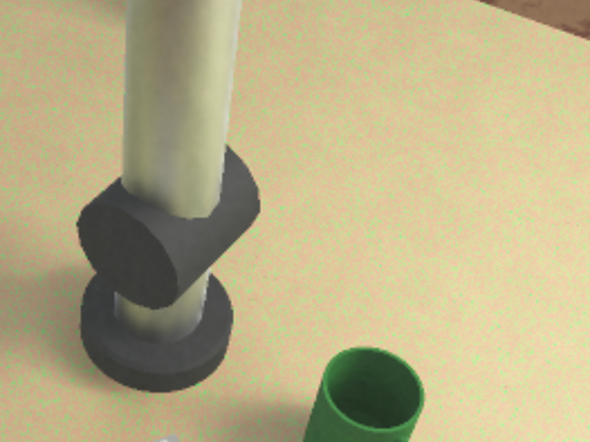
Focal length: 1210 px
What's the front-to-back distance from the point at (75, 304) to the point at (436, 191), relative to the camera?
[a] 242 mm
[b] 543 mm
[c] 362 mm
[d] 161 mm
[d] 161 mm
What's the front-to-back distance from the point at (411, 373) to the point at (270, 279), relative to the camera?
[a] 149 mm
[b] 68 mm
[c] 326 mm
[a] 149 mm
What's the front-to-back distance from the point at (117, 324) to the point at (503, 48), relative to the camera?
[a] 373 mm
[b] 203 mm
[a] 373 mm
